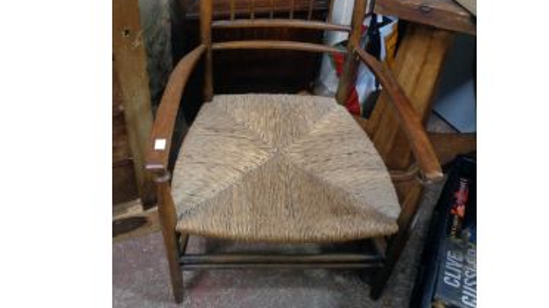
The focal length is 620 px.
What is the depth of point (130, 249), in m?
1.656
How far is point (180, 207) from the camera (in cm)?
126.3
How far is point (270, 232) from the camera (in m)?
1.248
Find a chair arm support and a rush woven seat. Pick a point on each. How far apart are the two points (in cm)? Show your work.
Chair arm support: at (406, 118), depth ≈ 130.4 cm
Rush woven seat: at (282, 171), depth ≈ 137.2 cm
Difference in the image plane ≈ 28.6 cm
Depth difference = 137.2 - 130.4 = 6.8 cm
Total distance = √(difference in the image plane² + depth difference²) = √(28.6² + 6.8²) = 29.4 cm
